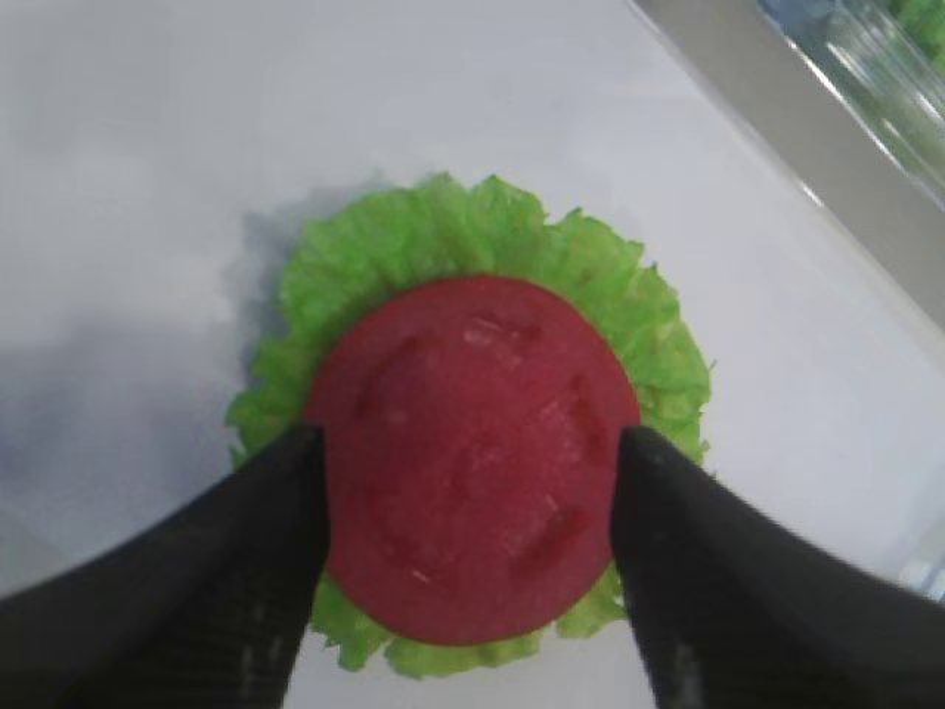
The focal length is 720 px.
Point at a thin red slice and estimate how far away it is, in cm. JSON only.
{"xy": [470, 405], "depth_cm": 14.4}
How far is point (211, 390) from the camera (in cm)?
17.6
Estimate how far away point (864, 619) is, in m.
0.063
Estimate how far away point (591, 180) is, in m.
0.200
